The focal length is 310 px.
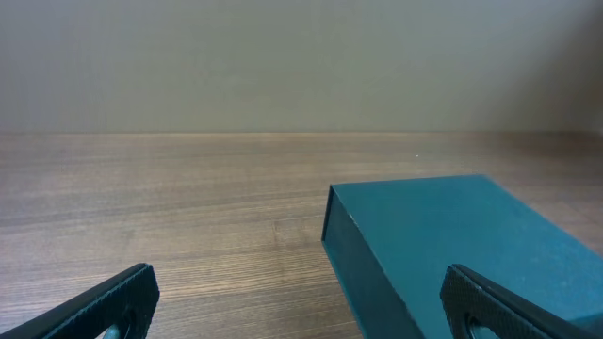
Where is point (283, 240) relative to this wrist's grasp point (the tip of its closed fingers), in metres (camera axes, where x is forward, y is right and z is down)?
(0.264, -0.021, 0.048)

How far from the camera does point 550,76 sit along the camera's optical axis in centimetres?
73.3

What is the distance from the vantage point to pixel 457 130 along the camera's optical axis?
747 mm

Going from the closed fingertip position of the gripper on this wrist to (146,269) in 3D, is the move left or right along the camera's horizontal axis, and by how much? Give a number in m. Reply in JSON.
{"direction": "left", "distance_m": 0.045}

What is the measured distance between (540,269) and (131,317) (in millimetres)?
286

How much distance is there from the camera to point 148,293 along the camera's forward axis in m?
0.091

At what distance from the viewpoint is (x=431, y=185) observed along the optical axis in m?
0.337

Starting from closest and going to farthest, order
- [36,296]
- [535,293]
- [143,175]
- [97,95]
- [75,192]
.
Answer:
[535,293] → [36,296] → [75,192] → [143,175] → [97,95]

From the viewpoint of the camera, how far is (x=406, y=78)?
648mm

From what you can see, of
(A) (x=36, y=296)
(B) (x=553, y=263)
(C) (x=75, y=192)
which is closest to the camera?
(B) (x=553, y=263)

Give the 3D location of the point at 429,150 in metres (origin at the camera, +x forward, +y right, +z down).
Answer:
(0.625, 0.261, -0.042)

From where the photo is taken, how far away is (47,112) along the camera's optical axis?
1.711 feet

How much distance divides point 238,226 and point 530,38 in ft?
2.453

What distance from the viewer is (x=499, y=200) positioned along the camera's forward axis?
1.067ft

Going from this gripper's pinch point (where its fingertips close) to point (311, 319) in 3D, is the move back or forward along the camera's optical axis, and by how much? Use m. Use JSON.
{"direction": "forward", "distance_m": 0.179}

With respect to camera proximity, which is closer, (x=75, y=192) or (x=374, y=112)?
(x=75, y=192)

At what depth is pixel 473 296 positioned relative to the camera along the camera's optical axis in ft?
0.261

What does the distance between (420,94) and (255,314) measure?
1.921ft

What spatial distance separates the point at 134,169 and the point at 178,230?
0.557 ft

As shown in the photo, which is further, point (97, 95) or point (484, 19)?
point (484, 19)

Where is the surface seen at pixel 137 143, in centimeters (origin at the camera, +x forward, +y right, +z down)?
(53.6, -29.0, -4.8)

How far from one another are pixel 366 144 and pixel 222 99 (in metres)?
0.297

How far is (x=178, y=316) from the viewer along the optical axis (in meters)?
0.265

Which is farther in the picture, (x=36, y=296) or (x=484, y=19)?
(x=484, y=19)

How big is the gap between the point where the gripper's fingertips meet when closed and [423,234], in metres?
0.201

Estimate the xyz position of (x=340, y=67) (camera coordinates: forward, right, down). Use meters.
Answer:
(0.604, 0.077, -0.204)

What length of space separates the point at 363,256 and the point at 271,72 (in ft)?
1.393
